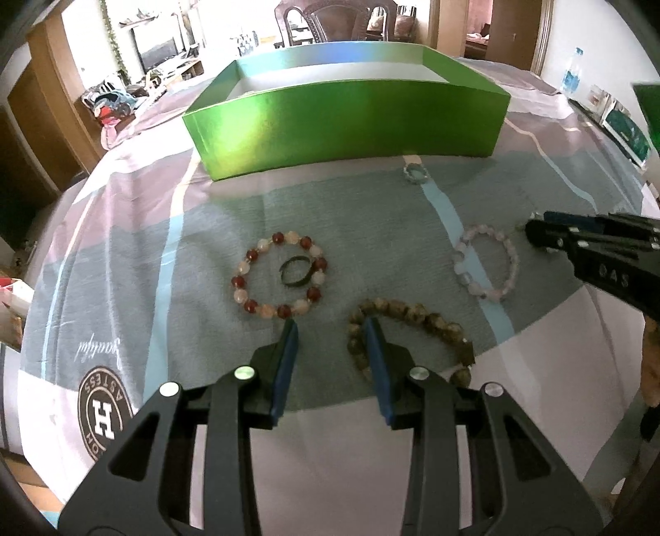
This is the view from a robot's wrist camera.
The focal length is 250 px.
Query: Next: the spot at (331, 367) or the spot at (421, 413), which is closer to the camera?
Result: The spot at (421, 413)
Query: Is it more than 20 cm from the camera to the spot at (355, 437)?
Result: No
Query: Under 30 cm from the camera, the spot at (319, 215)?
Result: Yes
